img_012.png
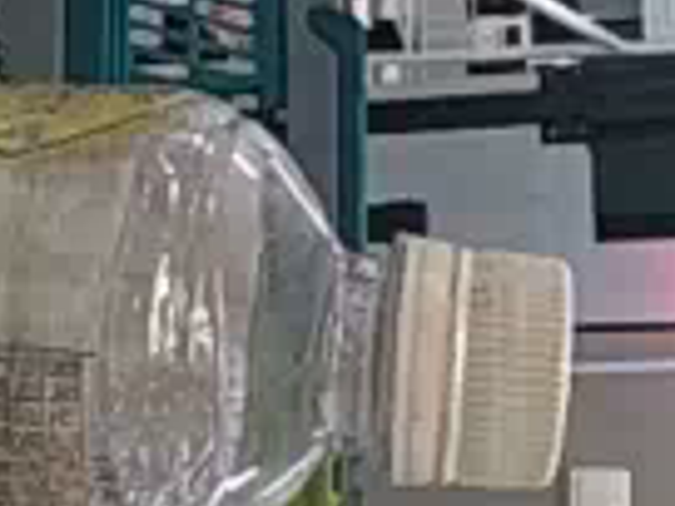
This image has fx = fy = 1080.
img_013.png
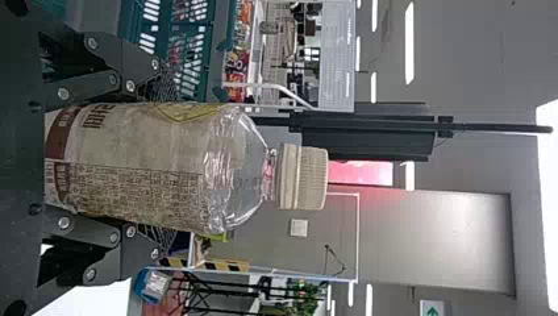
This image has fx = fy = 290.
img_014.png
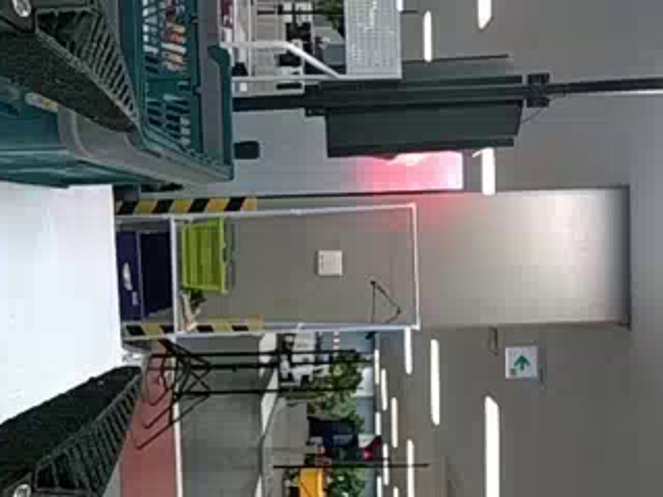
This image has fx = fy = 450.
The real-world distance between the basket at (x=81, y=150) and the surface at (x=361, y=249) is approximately 2.05 meters.
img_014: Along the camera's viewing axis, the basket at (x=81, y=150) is 0.32 meters out.
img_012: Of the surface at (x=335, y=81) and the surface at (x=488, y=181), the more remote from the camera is the surface at (x=488, y=181).
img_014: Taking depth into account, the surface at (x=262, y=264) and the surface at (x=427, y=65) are 1.26 meters apart.
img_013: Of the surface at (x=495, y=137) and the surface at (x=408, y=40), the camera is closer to the surface at (x=495, y=137).
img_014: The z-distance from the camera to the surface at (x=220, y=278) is 2.04 meters.
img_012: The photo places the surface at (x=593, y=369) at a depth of 2.12 meters.
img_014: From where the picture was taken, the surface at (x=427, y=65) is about 1.65 meters away.
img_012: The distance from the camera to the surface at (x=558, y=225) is 2.30 meters.
